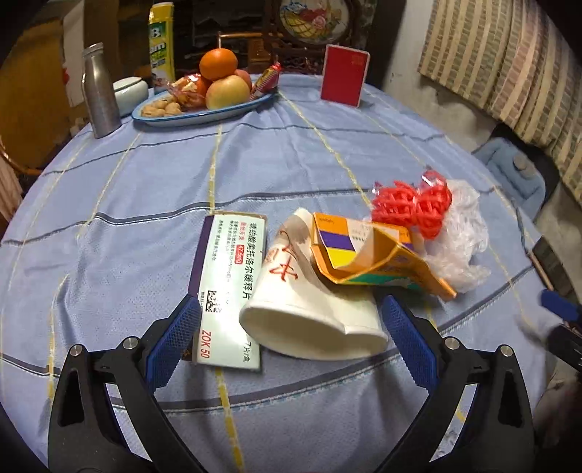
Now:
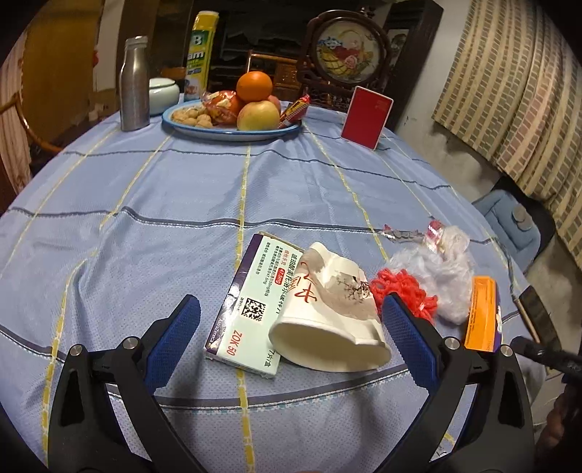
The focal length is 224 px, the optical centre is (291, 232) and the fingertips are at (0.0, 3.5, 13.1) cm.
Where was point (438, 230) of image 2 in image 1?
[434, 181]
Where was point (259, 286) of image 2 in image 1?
[218, 271]
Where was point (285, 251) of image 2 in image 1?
[242, 223]
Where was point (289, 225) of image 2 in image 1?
[263, 198]
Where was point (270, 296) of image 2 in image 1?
[232, 280]
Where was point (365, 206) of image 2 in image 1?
[350, 165]
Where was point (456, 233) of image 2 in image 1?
[457, 186]
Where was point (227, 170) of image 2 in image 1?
[197, 153]
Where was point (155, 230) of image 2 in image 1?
[128, 230]
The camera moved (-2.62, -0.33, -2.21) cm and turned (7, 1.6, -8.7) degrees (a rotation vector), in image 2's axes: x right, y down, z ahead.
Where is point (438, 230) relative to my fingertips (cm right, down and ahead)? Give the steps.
In image 1: (434, 181)
Lens distortion: too large to triangulate
Estimated depth ≈ 21.6 cm
Right of the camera ≈ 16.7 cm
Down from the camera ≈ -0.2 cm
Offset = (right, down, depth) - fingertips = (16.7, -0.2, 21.6) - (0.0, 3.5, 13.1) = (16.7, -3.7, 8.5) cm
Would the fingertips close on that exact spot? no
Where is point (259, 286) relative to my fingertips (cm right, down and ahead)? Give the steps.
In image 1: (218, 271)
Lens distortion: small
Corrected for the turn = (218, 271) rotated by (-7, -1.6, 8.7) degrees = (202, 288)
Parallax in x = 202 - 259 = -57 px
Pixels from centre = 202 - 291 = -89 px
Depth = (focal length × move right - pixels from centre × move ahead) / parallax = (224 × (-2.62) - (-89) × (-2.21)) / (-57) = (-586.88 - 196.69) / (-57) = -783.57 / (-57) = 13.7 cm
Right of the camera = (x - centre x) × depth / focal length = (259 - 291) × 13.7 / 224 = -2.0 cm
Down from the camera = (y - centre y) × depth / focal length = (286 - 232) × 13.7 / 224 = 3.3 cm
Offset = (right, down, depth) - fingertips = (-2.0, 3.3, 13.7) - (0.0, 3.5, 13.1) = (-2.0, -0.2, 0.6) cm
Would the fingertips close on that exact spot? maybe
